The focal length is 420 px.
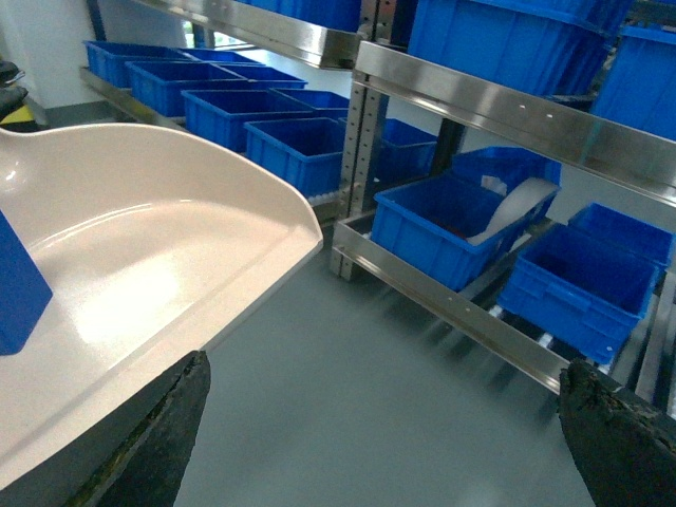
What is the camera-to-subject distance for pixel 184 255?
0.934ft

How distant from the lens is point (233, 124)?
66.25 inches

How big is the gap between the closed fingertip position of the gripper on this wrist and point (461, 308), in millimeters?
1120

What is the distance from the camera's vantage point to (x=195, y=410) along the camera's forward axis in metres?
0.09

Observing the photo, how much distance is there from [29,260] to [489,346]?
109.1 cm

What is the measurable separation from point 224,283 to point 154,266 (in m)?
0.05

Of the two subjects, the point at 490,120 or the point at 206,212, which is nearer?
the point at 206,212

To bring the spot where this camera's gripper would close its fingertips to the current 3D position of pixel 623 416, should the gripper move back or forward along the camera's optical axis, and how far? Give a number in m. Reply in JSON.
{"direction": "back", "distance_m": 0.021}

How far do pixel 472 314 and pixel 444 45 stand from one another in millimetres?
678

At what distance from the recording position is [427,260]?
1.23 meters

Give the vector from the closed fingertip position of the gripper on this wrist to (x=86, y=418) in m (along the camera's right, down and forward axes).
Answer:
(-0.122, 0.045, 0.083)

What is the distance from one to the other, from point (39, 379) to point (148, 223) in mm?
127

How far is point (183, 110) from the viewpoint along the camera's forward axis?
2.02m

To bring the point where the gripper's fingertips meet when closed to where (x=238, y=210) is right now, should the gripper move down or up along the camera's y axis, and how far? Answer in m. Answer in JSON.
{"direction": "up", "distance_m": 0.062}

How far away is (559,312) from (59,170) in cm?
112.3

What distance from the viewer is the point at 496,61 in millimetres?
898

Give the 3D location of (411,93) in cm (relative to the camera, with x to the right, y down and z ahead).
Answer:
(16.2, -41.8, 103.1)

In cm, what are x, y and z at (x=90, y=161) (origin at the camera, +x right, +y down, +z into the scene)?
(-17.5, -7.1, 28.8)

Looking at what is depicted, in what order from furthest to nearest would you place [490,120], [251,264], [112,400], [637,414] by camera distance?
[490,120] → [251,264] → [112,400] → [637,414]

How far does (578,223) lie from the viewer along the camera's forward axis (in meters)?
1.61

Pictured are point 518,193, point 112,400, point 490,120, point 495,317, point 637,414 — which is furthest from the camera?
point 518,193

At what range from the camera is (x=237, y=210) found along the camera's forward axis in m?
0.31

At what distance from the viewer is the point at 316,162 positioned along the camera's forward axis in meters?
1.46

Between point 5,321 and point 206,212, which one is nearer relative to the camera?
point 5,321

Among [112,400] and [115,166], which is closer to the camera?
[112,400]

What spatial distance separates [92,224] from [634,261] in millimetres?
1450

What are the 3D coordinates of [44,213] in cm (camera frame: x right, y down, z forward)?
(-19.8, -3.3, 27.6)
